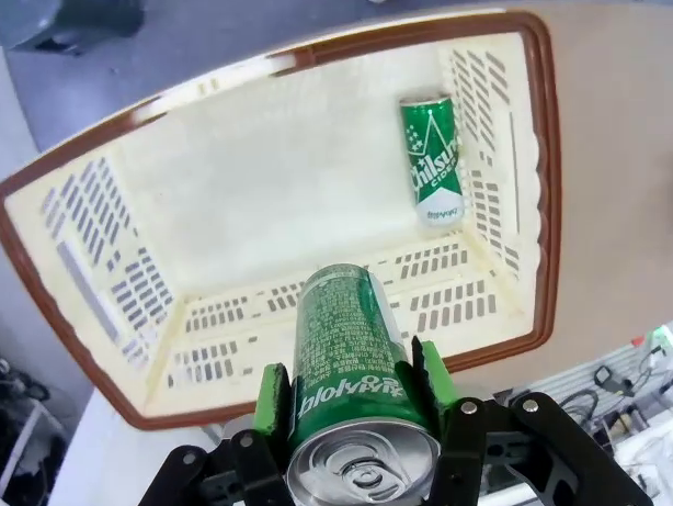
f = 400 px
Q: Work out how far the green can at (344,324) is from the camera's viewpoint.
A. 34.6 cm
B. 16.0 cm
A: B
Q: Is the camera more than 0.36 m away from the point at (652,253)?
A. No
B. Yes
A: B
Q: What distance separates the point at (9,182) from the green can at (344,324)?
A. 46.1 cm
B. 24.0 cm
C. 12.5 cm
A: B
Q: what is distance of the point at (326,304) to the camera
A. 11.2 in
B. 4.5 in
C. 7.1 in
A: C
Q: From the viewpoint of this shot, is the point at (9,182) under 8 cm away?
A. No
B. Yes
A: A
